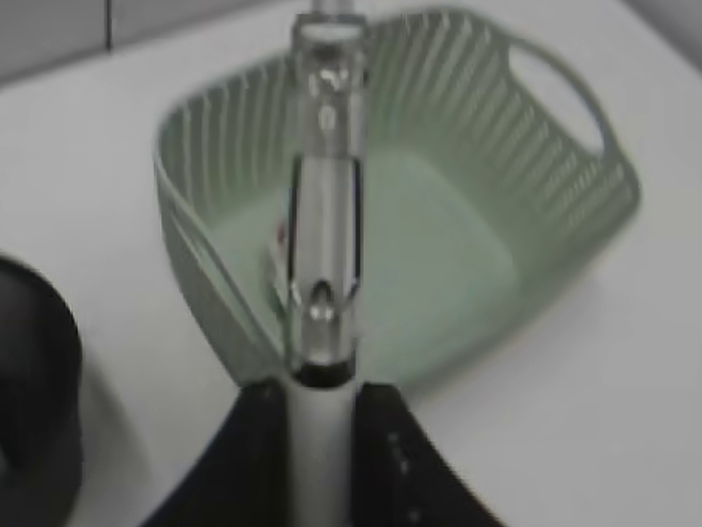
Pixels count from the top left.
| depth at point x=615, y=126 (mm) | 482 |
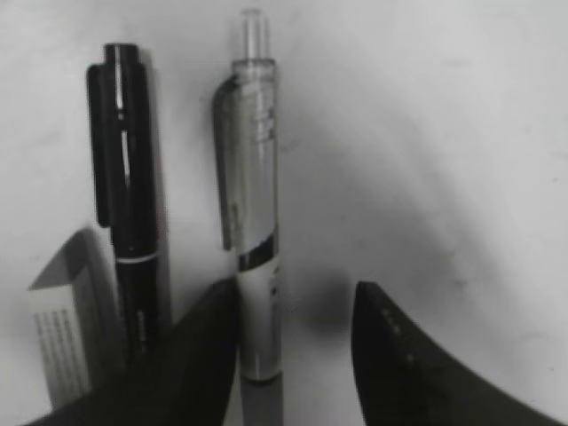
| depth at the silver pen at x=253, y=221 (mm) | 112 |
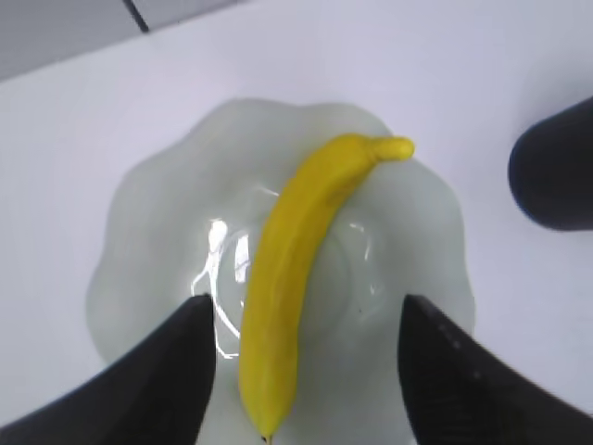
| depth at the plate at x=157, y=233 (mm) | 282 |
